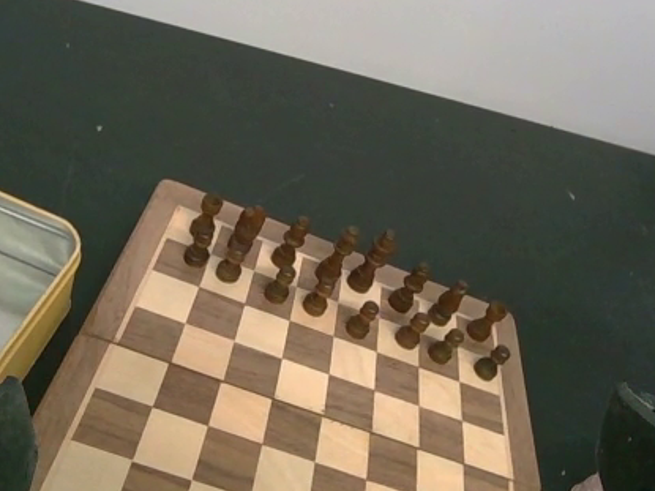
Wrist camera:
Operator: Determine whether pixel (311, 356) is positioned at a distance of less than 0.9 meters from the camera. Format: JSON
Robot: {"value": true}
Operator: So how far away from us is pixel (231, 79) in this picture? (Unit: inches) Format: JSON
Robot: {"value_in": 23.7}
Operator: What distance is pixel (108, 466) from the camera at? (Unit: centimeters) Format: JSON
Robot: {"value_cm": 29.6}
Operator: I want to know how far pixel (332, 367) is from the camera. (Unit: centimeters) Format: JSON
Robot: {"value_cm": 38.7}
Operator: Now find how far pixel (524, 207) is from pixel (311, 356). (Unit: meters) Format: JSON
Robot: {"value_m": 0.360}
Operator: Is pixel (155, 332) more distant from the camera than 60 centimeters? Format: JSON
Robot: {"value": false}
